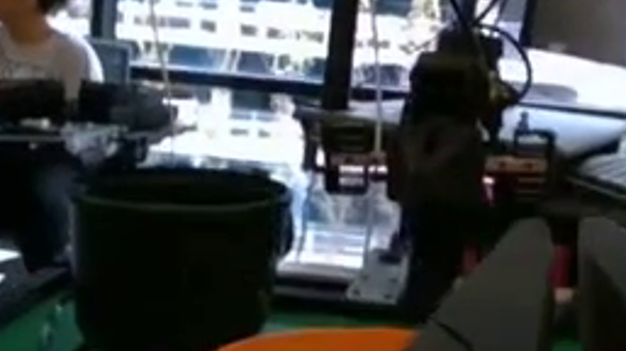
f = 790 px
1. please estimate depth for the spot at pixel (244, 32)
Around 3508 mm.
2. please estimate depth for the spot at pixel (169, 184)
Around 747 mm.
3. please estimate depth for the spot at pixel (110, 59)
Around 3240 mm.
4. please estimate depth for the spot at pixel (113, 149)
Around 2234 mm.
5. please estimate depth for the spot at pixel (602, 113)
Around 3370 mm.
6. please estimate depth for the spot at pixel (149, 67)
Around 3585 mm.
